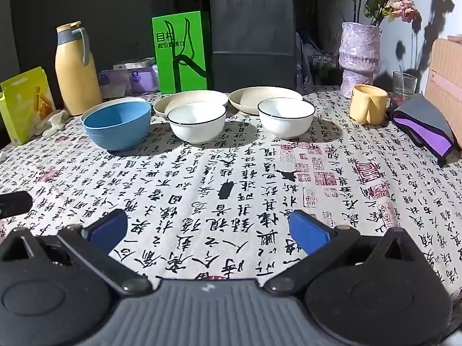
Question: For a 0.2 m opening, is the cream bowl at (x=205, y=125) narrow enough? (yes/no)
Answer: yes

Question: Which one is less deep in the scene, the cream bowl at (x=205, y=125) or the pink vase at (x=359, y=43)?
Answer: the cream bowl

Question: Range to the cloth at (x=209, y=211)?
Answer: ~0.326 m

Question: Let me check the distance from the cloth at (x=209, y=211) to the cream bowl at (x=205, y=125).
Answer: ~0.171 m

